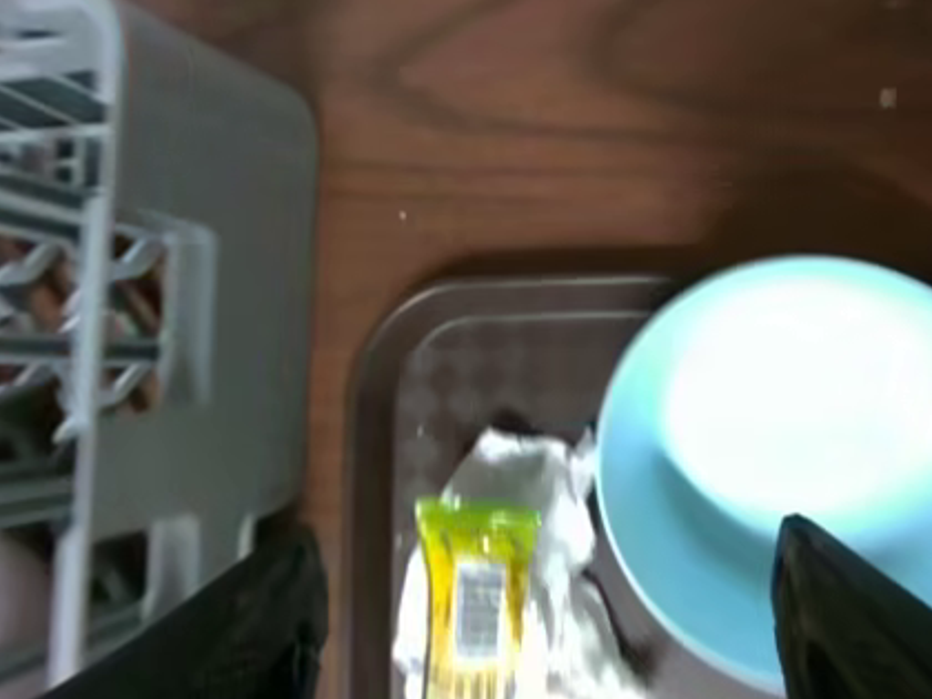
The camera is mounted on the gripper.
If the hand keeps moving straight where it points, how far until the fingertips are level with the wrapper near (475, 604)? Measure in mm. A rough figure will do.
103 mm.
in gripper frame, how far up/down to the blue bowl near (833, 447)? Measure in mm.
61 mm down.
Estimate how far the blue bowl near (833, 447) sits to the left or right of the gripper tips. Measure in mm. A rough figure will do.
95 mm to the right.
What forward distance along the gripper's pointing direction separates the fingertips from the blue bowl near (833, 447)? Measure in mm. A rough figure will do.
121 mm.
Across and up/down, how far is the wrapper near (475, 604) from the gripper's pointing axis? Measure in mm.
20 mm to the left, then 110 mm down.
